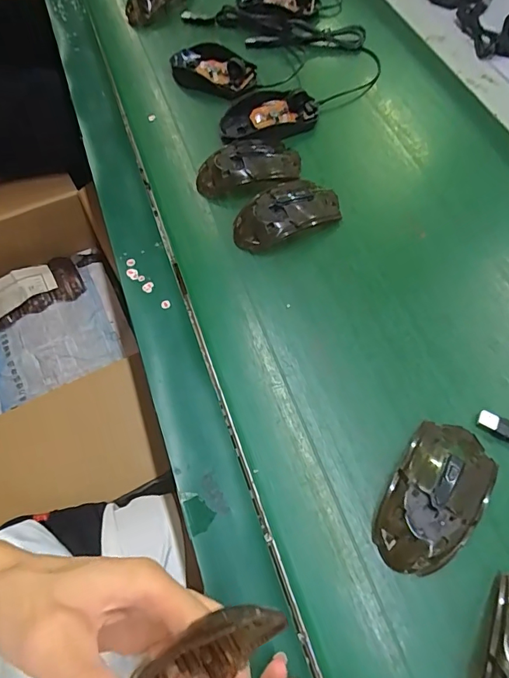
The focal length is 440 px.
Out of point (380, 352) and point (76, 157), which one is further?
point (76, 157)

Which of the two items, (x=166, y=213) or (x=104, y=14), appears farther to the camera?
(x=104, y=14)

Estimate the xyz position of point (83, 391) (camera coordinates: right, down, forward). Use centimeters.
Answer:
(-26.0, 8.0, 66.8)

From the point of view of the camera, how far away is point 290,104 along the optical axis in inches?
19.61

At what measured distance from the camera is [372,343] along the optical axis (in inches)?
14.89

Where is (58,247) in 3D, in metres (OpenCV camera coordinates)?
(-0.381, -0.178, 0.852)

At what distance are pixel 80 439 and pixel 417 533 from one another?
1.869 ft

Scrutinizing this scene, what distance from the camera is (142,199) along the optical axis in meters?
0.46

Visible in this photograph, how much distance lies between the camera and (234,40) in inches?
23.01

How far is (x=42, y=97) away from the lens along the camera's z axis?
0.92 meters

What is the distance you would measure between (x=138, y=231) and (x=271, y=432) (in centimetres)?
23.9

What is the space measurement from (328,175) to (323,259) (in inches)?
4.52

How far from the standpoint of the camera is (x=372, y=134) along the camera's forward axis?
1.617 feet

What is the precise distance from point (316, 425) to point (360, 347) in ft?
0.26

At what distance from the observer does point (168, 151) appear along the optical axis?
1.607 ft

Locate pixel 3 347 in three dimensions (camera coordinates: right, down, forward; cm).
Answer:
(-47.2, 1.6, 82.8)

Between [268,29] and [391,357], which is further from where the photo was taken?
[268,29]

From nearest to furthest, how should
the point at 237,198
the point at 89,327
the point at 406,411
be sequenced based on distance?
the point at 406,411 < the point at 237,198 < the point at 89,327

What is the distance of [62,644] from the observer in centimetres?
17.8

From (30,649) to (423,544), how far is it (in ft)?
0.76

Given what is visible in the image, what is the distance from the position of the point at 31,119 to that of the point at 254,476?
1.01 metres

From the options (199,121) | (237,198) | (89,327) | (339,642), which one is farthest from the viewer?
(89,327)

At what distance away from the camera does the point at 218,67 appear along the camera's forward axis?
0.54 metres
